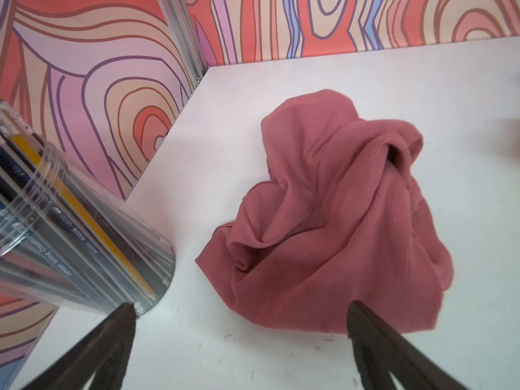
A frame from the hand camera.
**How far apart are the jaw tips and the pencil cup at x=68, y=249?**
118 mm

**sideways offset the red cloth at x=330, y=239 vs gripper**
right by 64 mm

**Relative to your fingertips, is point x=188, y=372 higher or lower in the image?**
lower

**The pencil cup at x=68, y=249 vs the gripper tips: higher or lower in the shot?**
higher

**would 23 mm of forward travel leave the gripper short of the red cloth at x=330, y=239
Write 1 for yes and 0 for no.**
1

